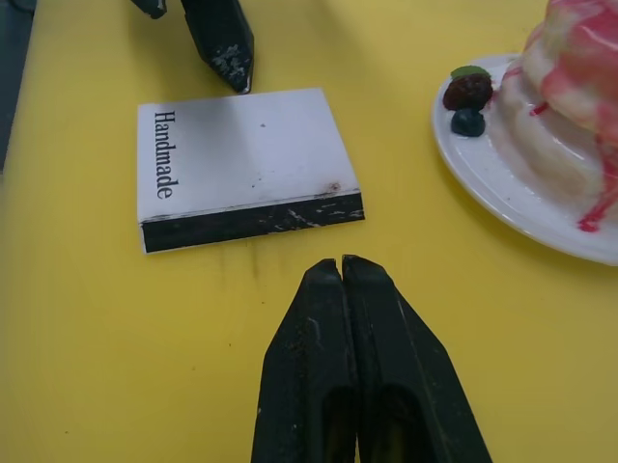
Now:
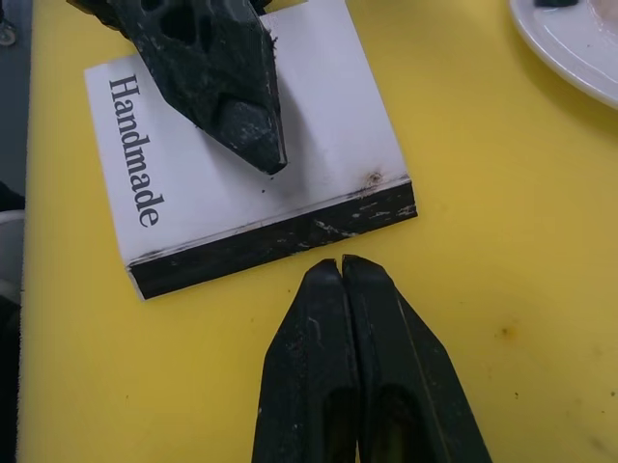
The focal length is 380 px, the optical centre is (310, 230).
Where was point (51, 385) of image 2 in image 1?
out of view
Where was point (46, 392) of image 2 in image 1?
out of view
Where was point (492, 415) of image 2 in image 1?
hidden
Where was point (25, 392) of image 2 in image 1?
out of view
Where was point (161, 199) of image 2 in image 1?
moved
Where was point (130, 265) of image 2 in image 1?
moved
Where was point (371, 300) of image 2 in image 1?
on the gripper
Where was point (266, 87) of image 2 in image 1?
moved
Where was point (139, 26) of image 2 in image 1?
moved
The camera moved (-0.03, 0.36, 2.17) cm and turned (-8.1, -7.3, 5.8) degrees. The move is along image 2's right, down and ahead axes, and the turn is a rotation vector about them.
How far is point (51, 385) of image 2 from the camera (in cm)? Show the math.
In image 1: out of view, so can't triangulate
Depth by eye ≈ 10.0 cm
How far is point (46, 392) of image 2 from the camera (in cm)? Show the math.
In image 1: out of view, so can't triangulate
Depth by eye ≈ 10.0 cm
